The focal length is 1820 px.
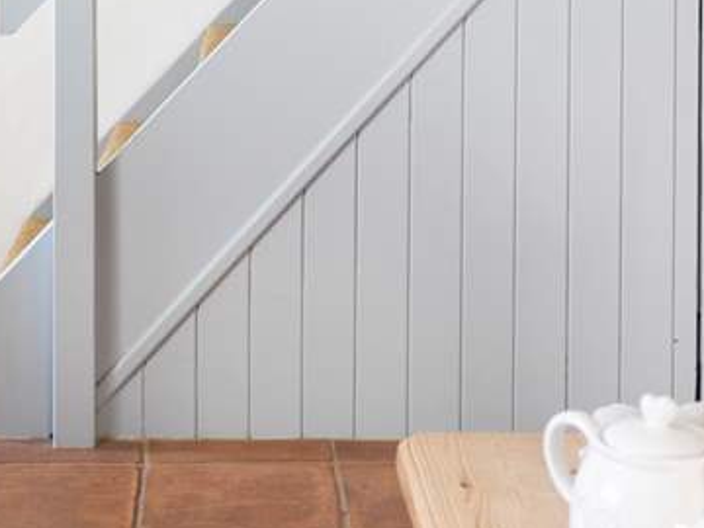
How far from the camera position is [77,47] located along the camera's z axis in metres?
3.08

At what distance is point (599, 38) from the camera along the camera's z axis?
3.11 metres

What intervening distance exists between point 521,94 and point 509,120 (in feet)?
0.16

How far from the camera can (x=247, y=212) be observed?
10.3 ft

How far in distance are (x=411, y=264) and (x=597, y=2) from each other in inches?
21.7

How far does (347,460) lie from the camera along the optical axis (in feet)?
10.1

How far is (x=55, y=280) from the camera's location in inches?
123

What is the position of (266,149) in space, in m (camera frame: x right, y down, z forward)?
(-0.15, -0.20, 3.11)

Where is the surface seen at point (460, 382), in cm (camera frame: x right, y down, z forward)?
(19, 20, 318)

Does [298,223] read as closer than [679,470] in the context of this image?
No

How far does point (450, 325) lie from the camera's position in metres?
3.17

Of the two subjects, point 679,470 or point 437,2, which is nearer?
point 679,470

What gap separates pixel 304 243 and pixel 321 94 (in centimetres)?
26

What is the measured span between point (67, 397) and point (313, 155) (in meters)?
0.59

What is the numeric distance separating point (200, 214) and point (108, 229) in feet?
0.53

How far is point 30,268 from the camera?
3.15m

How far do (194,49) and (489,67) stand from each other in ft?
2.92

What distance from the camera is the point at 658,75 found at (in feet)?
10.2

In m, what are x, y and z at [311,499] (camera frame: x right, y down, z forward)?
(-0.06, 0.37, 2.88)

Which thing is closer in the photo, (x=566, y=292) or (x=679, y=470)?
(x=679, y=470)

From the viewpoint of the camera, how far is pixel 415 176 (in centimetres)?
313
